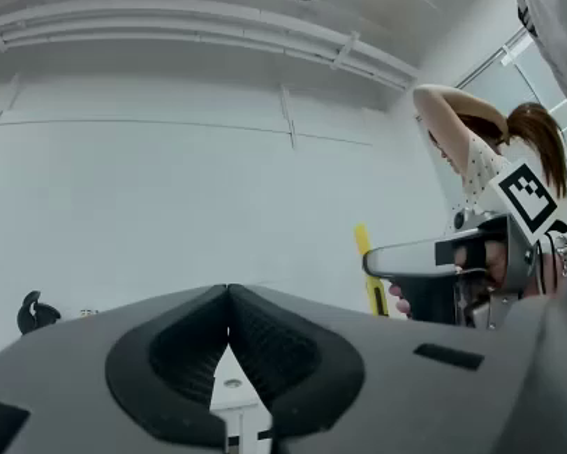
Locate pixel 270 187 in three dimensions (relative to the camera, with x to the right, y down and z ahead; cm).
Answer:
(-8.5, -26.4, 142.1)

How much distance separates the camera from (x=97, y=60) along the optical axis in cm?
98.7

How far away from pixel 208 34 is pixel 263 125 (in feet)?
2.67

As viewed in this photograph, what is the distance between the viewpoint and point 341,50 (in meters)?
1.40

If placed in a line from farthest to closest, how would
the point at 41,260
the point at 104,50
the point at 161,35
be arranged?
the point at 104,50 → the point at 161,35 → the point at 41,260

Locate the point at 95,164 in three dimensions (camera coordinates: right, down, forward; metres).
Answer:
(-1.167, -0.359, 0.939)

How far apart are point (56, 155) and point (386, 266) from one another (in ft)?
5.69

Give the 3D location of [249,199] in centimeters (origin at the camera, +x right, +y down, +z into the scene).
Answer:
(-21.7, -17.8, 134.3)

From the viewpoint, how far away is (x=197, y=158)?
1.24 meters

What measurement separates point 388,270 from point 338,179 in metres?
1.58

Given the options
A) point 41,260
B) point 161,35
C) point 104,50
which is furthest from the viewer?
point 104,50

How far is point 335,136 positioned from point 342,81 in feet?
3.01

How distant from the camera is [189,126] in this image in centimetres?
124.3

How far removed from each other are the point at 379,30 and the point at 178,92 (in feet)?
7.14

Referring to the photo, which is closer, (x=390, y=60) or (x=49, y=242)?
(x=49, y=242)

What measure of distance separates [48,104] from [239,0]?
6.038ft

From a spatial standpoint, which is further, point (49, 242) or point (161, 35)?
point (161, 35)

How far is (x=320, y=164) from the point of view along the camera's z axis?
164.2 cm

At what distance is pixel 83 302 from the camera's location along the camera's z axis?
830mm

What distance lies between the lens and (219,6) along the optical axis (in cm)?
86.5

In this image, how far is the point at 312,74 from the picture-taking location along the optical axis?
1912mm

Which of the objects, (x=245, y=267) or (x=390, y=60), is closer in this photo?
(x=245, y=267)

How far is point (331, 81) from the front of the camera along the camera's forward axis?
2007mm
